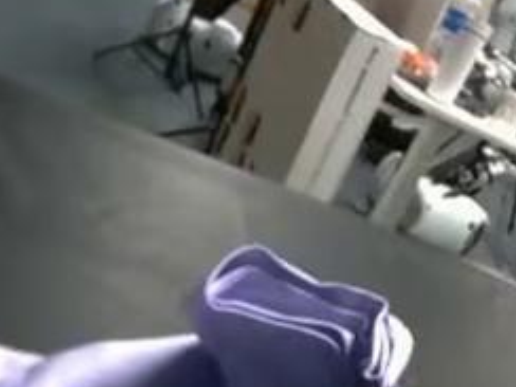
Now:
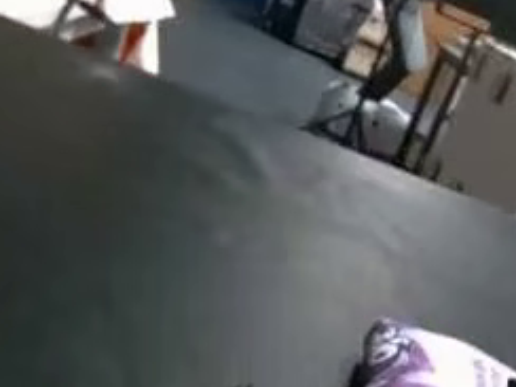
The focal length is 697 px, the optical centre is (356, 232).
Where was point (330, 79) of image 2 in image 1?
out of view
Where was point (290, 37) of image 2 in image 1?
out of view
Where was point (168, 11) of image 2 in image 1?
out of view
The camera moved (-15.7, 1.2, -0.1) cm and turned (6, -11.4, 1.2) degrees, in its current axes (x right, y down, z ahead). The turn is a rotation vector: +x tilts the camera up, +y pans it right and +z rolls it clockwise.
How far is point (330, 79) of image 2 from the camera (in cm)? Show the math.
Same point in image 1: out of view, so can't triangulate
Depth by eye: about 548.6 cm
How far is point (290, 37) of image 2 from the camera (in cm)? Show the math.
Same point in image 1: out of view, so can't triangulate
Depth by eye: about 653.2 cm
